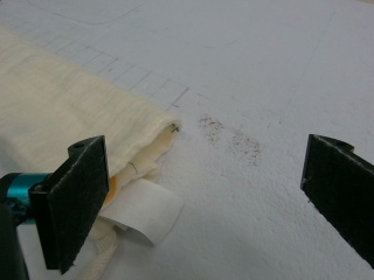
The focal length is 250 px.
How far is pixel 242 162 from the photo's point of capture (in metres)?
0.163

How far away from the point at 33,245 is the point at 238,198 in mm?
111

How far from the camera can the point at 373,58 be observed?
24.1 centimetres

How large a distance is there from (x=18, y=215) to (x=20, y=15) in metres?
0.315

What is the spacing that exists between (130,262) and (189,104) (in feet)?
0.389

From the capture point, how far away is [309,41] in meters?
0.259

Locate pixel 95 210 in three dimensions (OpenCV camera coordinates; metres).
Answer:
(-0.033, 0.026, 0.090)

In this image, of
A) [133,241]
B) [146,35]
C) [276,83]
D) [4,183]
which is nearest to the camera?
[4,183]

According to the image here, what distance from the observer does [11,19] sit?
0.929 feet

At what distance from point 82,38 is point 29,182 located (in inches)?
8.99

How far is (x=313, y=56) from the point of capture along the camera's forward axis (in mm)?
242

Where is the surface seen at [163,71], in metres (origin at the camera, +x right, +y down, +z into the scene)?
(-0.021, -0.060, 0.223)

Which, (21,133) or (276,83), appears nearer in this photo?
(21,133)

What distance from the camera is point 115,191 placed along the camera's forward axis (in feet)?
0.455

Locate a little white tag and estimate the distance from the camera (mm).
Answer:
(144, 212), 138 mm

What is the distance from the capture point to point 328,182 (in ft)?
0.283

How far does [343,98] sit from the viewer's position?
8.05 inches
